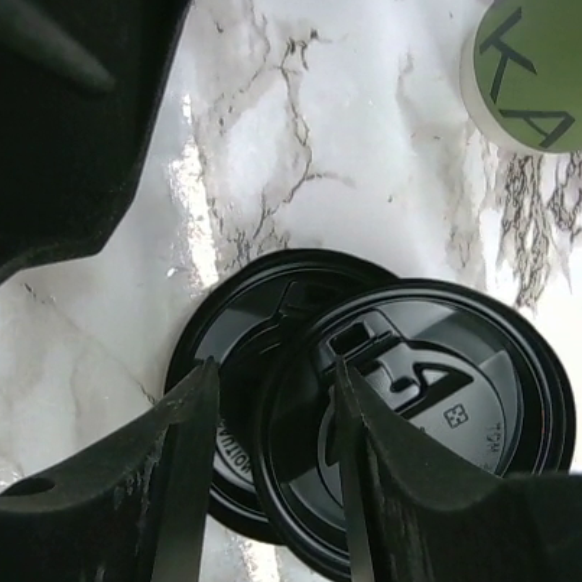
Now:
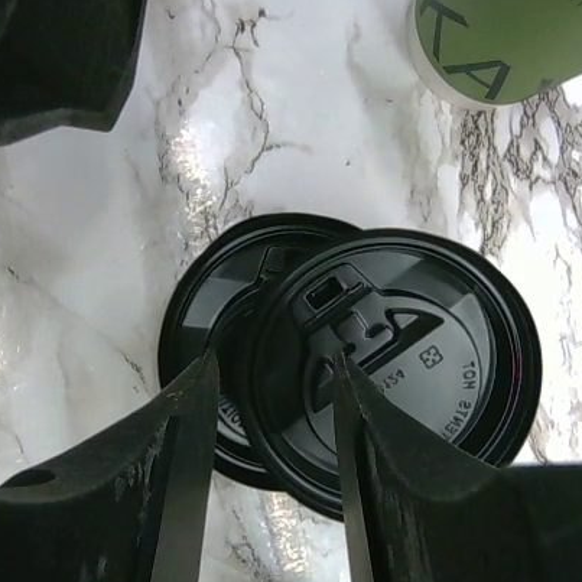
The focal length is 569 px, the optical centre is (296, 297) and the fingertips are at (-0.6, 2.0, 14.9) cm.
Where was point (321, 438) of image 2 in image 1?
[331, 492]
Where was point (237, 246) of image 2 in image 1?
[264, 278]
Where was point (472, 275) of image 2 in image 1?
[507, 331]
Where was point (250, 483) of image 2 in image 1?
[252, 535]
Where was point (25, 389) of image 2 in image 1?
[32, 415]
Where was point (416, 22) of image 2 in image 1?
[474, 60]
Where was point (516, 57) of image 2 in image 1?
out of view
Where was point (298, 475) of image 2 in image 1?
[303, 531]
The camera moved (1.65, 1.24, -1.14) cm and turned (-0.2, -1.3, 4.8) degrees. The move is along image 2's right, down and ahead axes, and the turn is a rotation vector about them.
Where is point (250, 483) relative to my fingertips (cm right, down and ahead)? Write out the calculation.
In image 1: (252, 535)
Lens distortion: small
Without the rotation = (252, 535) rotated by (0.2, 1.3, -4.8) degrees = (285, 535)
Shift in y = 535 - 483 = 52 px
Pixels from centre = 535 - 297 = 238 px
Depth = (focal length * move down - pixels from centre * move ahead) / shift = (569 * 1.24 - 238 * (-1.14)) / 52 = (705.56 - (-271.32)) / 52 = 976.88 / 52 = 18.8 cm
Right of the camera = (x - centre x) * depth / focal length = (250 - 296) * 18.8 / 569 = -1.5 cm
Down from the camera = (y - centre y) * depth / focal length = (483 - 297) * 18.8 / 569 = 6.1 cm
From the fingertips = (right, down, depth) - fingertips = (-1.5, 6.1, 18.8) - (-0.6, 2.0, 14.9) = (-0.9, 4.1, 3.9) cm
Between the fingers? no
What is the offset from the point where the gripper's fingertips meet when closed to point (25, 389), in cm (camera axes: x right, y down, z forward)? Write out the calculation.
In image 1: (32, 415)
Lens distortion: small
Without the rotation = (32, 415) rotated by (0.2, 1.3, -4.8) degrees = (58, 433)
Shift in y = 433 - 389 = 44 px
Pixels from centre = 433 - 297 = 136 px
Depth = (focal length * move down - pixels from centre * move ahead) / shift = (569 * 1.24 - 136 * (-1.14)) / 44 = (705.56 - (-155.04)) / 44 = 860.6 / 44 = 19.6 cm
Right of the camera = (x - centre x) * depth / focal length = (25 - 296) * 19.6 / 569 = -9.3 cm
Down from the camera = (y - centre y) * depth / focal length = (389 - 297) * 19.6 / 569 = 3.2 cm
From the fingertips = (right, down, depth) - fingertips = (-9.3, 3.2, 19.6) - (-0.6, 2.0, 14.9) = (-8.7, 1.2, 4.7) cm
Between the fingers? no
